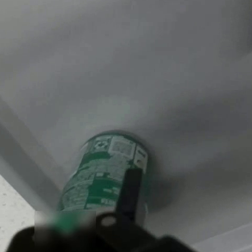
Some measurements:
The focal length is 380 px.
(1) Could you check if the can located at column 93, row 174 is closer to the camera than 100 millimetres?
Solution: no
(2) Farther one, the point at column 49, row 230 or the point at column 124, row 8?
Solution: point at column 124, row 8
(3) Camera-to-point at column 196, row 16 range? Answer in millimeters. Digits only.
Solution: 236
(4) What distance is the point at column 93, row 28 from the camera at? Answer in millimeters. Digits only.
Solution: 249
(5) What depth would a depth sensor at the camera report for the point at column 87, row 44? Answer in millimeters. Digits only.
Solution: 255
